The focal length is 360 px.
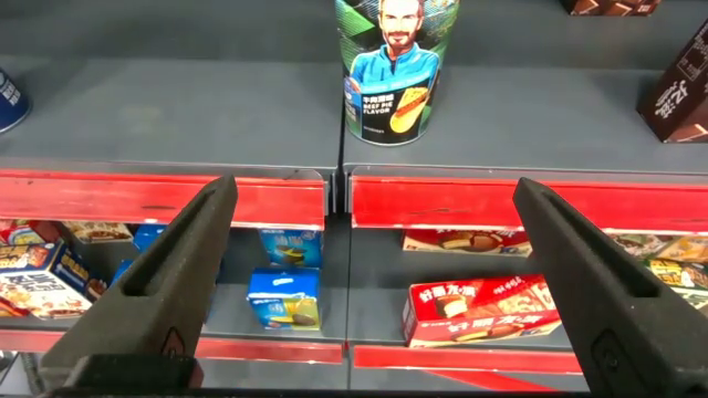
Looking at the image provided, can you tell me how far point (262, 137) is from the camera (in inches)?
11.52

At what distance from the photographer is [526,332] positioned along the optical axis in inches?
21.83

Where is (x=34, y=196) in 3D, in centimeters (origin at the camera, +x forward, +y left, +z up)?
(27.3, 23.7, 0.2)

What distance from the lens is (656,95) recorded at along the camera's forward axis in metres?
0.281

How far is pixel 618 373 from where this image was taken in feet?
0.250

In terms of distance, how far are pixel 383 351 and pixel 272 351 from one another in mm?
176

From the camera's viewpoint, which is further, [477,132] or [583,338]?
[477,132]

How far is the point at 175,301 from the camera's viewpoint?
8.0 cm

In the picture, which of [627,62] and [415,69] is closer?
[415,69]

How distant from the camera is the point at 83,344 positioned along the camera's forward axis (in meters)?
0.066

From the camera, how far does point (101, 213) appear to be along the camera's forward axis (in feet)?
0.921

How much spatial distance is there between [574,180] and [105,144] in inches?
14.04

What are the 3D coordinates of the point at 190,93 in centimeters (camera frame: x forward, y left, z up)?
(32.4, 14.3, 9.4)

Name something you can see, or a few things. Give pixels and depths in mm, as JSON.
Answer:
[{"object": "green can", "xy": [395, 66], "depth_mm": 241}]

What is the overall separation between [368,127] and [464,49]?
16.5cm

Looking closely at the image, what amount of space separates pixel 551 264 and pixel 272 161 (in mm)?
214

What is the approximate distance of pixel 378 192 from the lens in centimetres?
27.6

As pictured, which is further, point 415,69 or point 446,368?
point 446,368
